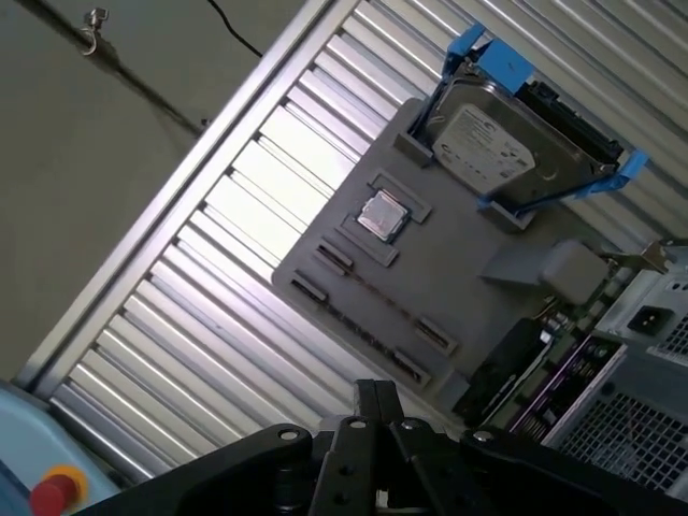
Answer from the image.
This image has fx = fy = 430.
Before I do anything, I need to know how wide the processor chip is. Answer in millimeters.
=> About 35 millimetres.
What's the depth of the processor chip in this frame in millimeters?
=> About 358 millimetres.
